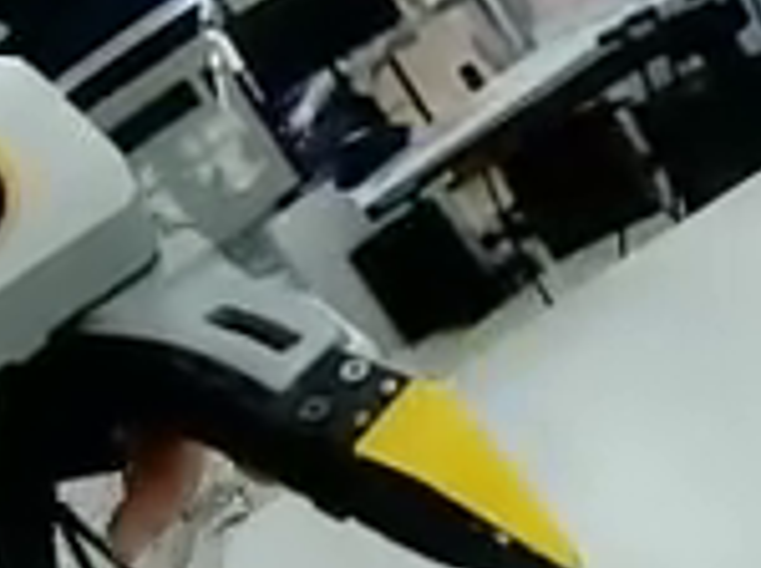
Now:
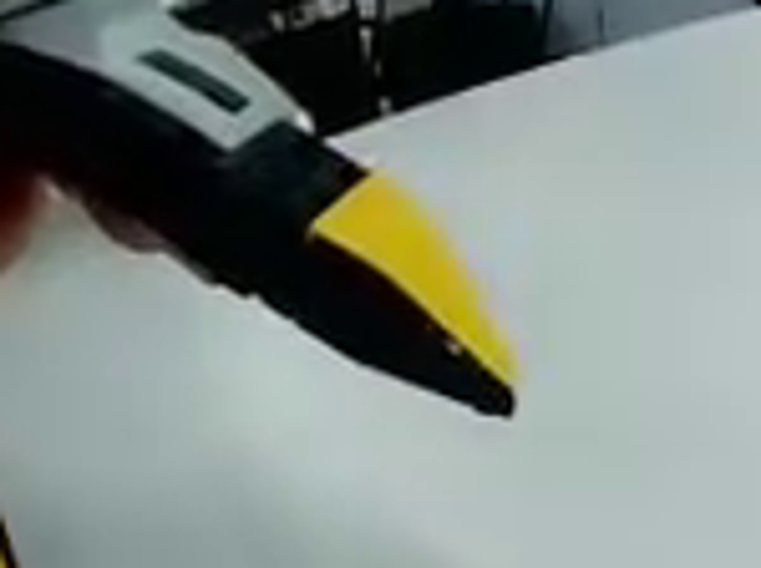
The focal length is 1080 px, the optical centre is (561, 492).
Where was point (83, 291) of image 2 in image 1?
hidden
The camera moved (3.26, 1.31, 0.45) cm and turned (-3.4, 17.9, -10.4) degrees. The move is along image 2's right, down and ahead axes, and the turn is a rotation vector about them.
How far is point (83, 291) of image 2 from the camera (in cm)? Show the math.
Same point in image 1: hidden, so can't triangulate
Estimated depth ≈ 46.6 cm
